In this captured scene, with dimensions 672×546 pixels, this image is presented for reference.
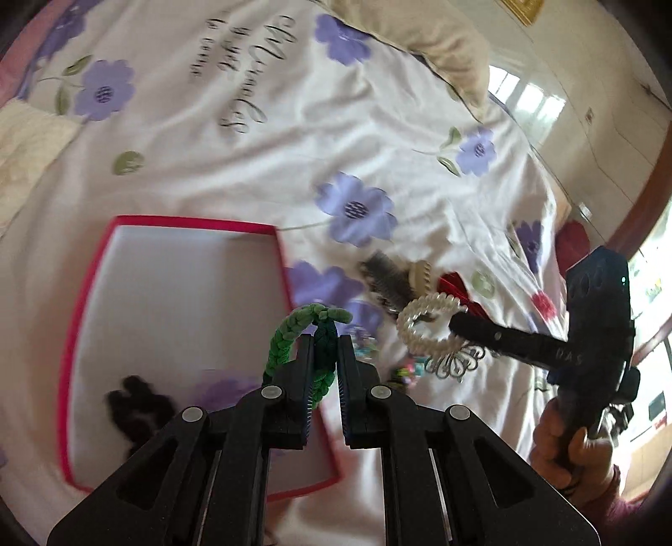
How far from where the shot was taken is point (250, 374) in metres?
0.211

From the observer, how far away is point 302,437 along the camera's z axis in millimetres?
67

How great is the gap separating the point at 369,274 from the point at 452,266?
196mm

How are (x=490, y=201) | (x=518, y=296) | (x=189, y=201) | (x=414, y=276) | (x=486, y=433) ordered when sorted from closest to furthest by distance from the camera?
(x=486, y=433) < (x=189, y=201) < (x=414, y=276) < (x=518, y=296) < (x=490, y=201)

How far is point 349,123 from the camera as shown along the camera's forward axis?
0.460 m

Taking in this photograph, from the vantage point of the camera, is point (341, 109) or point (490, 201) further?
point (490, 201)

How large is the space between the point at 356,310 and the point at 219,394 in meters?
0.188

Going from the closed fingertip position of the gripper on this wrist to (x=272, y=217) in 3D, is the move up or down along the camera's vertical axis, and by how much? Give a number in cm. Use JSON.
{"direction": "up", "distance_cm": 12.0}

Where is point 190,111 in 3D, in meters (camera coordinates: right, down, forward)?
(-0.236, -0.292, 0.342)

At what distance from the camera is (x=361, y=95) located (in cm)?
43.0

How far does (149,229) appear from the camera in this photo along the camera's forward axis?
0.259 m

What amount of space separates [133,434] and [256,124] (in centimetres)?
46.9

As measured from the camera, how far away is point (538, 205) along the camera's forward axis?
674 millimetres

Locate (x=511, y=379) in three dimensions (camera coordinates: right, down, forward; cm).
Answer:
(28.8, 15.7, 30.0)

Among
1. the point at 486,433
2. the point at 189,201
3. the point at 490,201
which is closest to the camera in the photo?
the point at 486,433

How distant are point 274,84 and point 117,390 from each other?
1.617ft

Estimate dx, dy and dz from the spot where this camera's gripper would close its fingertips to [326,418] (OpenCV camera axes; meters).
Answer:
(0.002, 0.098, 0.089)

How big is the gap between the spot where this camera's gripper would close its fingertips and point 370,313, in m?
0.201

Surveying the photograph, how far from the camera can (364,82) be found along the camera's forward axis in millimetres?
420

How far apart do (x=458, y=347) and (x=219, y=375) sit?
0.200m

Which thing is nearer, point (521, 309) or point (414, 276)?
point (414, 276)

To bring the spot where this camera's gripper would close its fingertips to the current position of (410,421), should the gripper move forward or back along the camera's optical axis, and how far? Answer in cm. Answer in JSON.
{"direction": "back", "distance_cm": 6.7}

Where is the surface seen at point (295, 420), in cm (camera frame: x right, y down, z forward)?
(-0.9, 4.4, 7.1)

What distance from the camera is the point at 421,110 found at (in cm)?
49.6

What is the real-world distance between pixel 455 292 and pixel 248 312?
1.052ft

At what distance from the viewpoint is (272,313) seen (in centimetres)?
26.3

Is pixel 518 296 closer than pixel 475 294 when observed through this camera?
No
